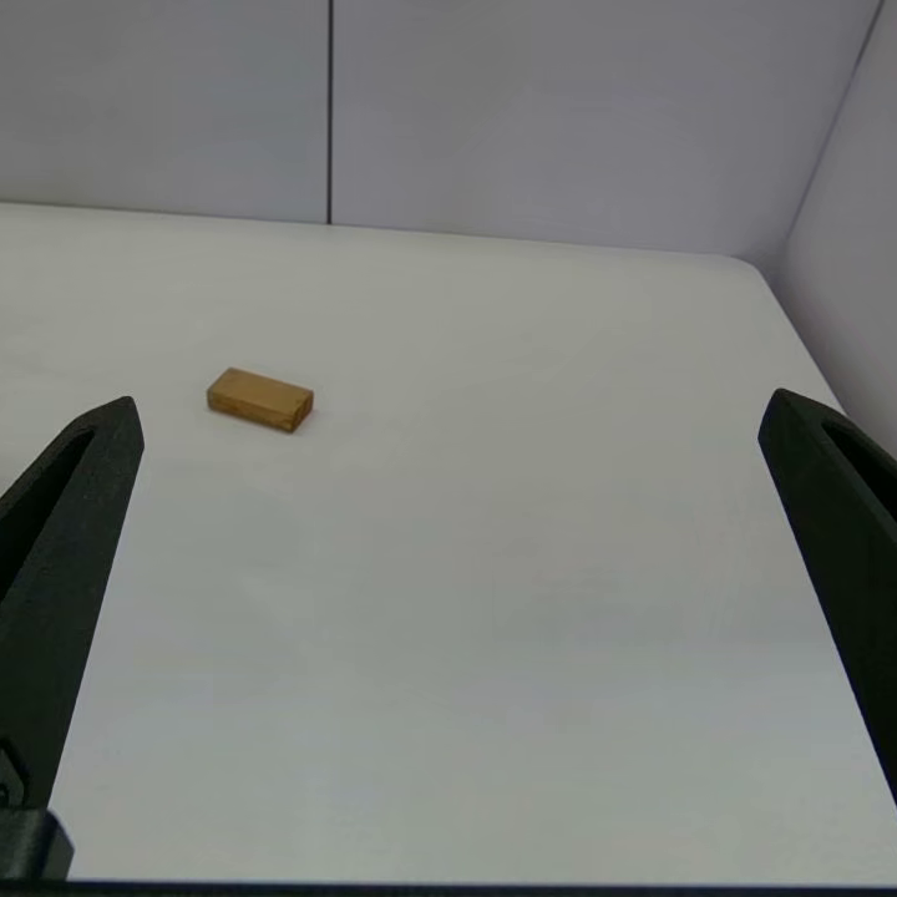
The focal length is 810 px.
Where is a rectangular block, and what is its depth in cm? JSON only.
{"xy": [253, 396], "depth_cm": 47.5}
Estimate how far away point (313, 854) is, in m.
0.289
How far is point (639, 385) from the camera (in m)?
0.526
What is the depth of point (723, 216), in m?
0.652
